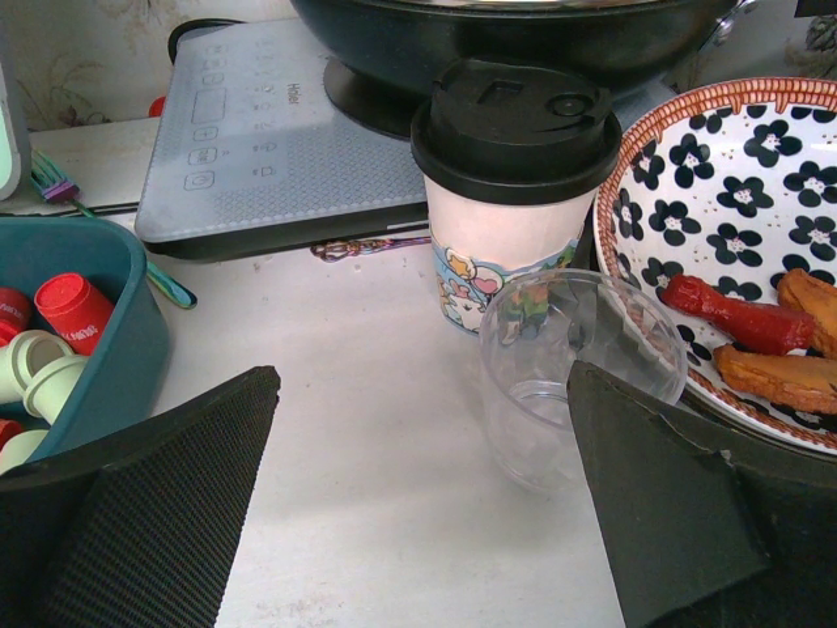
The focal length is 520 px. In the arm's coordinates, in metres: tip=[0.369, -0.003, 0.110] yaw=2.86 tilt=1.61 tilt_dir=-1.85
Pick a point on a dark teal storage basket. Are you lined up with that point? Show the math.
Dark teal storage basket: pixel (118, 389)
Spot straight below the gripper: (422, 515)
Error right in the image ~ -0.129 m
Error up in the image ~ 0.038 m
Image right, in the arm's axes = (cos(yaw), sin(yaw)) = (cos(2.86), sin(2.86)) = (-0.961, 0.278)
Image up, in the arm's axes = (-sin(yaw), cos(yaw)) = (-0.278, -0.961)
Move = error right * image right + error up * image up = -0.129 * (-0.961, 0.278) + 0.038 * (-0.278, -0.961) = (0.113, -0.072) m
New position = tip + move = (0.369, -0.003) + (0.113, -0.072) = (0.482, -0.075) m
Distance to move = sqrt(0.113**2 + (-0.072)**2) = 0.134 m
Lined up (within 0.02 m)? 0.134 >= 0.02, so no
